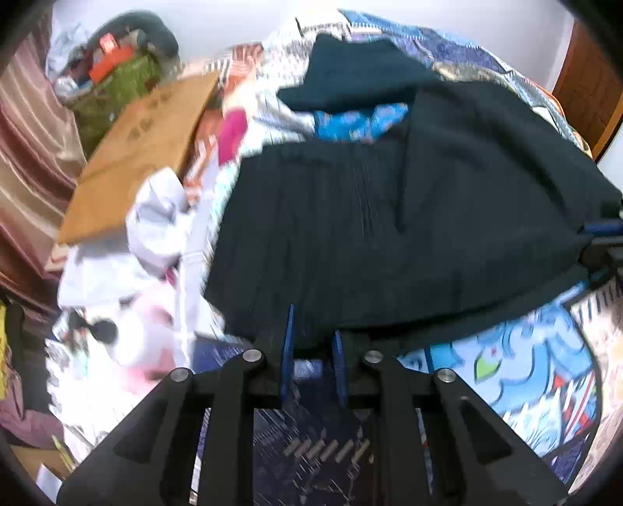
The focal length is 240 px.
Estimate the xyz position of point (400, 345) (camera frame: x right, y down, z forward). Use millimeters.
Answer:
(43, 45, 104)

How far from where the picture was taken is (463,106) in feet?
0.557

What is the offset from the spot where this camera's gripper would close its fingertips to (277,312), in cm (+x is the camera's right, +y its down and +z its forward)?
(-1.9, -0.2, -0.8)

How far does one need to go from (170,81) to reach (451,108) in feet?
2.892

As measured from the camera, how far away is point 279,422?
0.400ft

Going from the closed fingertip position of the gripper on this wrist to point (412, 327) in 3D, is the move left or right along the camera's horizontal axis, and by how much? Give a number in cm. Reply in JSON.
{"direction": "right", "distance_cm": 4.9}

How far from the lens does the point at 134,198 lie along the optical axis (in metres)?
0.284

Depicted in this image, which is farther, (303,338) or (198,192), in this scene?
(198,192)

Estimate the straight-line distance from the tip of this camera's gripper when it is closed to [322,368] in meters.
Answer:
0.040

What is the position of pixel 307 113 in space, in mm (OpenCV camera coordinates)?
(-8, -190, 293)

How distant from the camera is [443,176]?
0.489ft

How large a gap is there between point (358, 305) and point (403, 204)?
7.6cm

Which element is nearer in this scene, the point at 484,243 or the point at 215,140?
the point at 484,243

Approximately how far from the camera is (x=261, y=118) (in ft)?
0.880

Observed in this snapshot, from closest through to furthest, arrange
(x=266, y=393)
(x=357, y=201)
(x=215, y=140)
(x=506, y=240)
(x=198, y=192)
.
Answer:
(x=266, y=393) → (x=506, y=240) → (x=357, y=201) → (x=198, y=192) → (x=215, y=140)

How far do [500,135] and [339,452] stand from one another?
0.269 m

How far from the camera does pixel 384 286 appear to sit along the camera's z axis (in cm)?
11.6

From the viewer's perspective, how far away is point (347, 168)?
0.609 feet

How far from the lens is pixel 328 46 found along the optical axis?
0.365m

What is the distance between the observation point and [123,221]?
27.0 cm

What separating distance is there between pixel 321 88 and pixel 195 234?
27.3 cm

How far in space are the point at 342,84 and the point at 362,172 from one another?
22.0 centimetres

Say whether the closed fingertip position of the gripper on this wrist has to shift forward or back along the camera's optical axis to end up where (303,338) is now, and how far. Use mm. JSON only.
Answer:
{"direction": "back", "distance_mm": 20}

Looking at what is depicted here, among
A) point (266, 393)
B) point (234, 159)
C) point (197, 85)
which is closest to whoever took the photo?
point (266, 393)

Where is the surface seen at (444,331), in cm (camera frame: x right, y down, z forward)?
(6.5, 4.0, 10.1)

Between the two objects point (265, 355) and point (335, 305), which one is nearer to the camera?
point (265, 355)

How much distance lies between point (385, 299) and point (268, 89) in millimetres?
388
